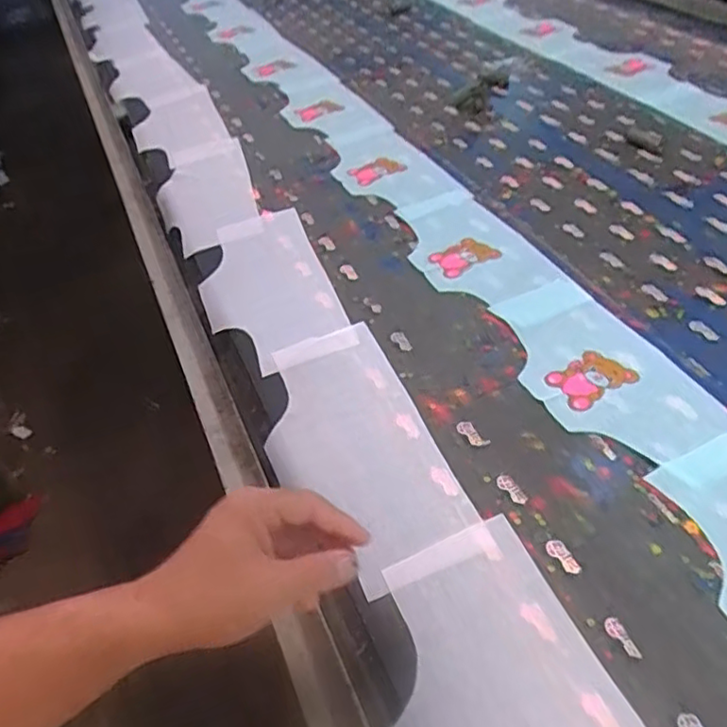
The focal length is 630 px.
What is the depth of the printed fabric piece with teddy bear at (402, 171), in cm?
102.5
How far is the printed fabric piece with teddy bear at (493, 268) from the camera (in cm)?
84.4
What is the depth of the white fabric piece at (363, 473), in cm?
64.6
